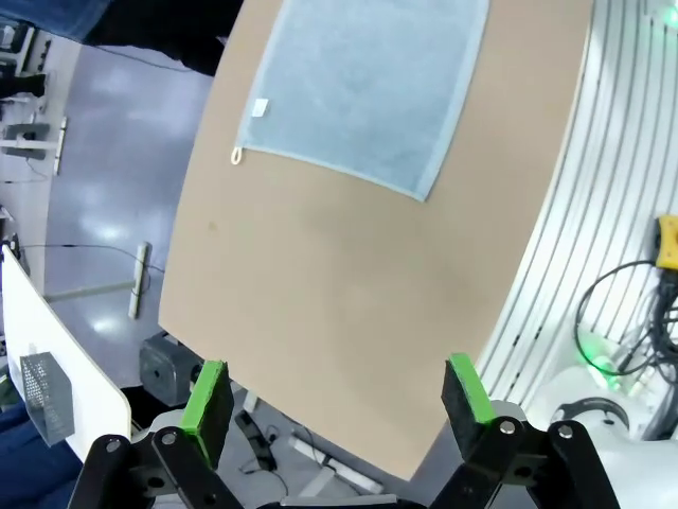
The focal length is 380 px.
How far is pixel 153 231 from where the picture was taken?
2026 mm

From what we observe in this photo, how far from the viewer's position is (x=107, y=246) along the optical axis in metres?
2.262

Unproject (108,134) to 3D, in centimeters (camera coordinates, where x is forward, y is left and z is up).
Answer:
(218.3, 155.9, 86.6)

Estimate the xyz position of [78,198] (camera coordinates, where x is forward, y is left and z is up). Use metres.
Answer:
(2.405, 1.952, 0.474)

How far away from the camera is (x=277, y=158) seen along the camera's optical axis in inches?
23.62

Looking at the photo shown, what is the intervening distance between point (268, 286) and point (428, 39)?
46.1 cm

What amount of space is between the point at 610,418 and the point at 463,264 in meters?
0.297

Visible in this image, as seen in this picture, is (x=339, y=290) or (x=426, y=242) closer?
(x=426, y=242)

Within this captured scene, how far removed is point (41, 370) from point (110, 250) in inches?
55.40

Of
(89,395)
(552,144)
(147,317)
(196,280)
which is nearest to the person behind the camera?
(552,144)

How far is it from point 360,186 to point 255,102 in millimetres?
246

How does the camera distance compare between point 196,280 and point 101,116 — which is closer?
point 196,280

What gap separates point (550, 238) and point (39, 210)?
3814mm

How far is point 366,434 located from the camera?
1.900ft

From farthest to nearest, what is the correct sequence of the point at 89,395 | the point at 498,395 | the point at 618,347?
1. the point at 89,395
2. the point at 498,395
3. the point at 618,347

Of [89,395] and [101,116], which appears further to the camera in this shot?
[101,116]

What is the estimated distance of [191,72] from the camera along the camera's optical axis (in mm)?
1812

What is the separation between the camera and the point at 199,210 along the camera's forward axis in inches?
26.87

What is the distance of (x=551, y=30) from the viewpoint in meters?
0.403

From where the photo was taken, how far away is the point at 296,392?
0.629 meters

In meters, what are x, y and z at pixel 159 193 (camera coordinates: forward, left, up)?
(1.976, 1.005, 0.384)

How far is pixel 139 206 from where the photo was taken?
2070 mm

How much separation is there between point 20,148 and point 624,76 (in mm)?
3830
